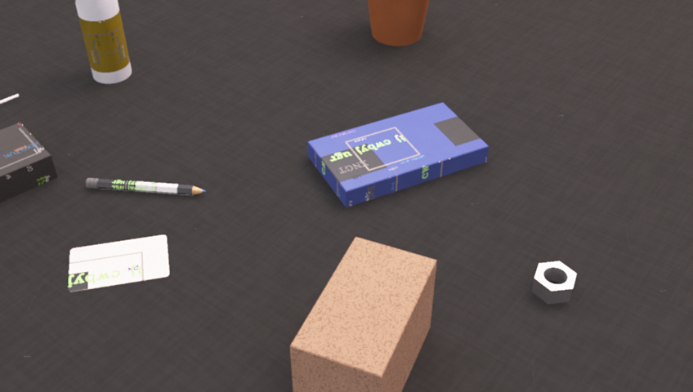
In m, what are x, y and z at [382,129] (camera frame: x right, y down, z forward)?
(0.037, -0.069, 0.834)

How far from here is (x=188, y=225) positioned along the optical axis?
753 mm

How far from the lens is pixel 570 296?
0.676m

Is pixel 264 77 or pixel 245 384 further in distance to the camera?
pixel 264 77

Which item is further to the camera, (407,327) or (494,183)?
(494,183)

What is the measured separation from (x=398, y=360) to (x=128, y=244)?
0.978 ft

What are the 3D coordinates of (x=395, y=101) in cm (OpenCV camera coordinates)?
(5.6, -10.7, 91.1)

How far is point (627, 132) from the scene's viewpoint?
86.5cm

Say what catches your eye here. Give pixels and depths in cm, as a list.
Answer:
- nut (555, 275): 69.4 cm
- box (366, 322): 56.0 cm

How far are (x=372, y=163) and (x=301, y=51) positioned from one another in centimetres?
26.5

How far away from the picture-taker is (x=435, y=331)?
656 mm

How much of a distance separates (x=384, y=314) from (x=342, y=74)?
17.82 inches

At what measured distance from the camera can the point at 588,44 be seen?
3.307 feet

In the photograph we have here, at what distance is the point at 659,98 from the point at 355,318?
0.536m

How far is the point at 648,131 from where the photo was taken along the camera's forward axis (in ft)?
2.842

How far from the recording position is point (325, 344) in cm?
54.5

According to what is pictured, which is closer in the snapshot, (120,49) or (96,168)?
(96,168)

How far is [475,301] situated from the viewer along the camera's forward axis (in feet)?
2.233
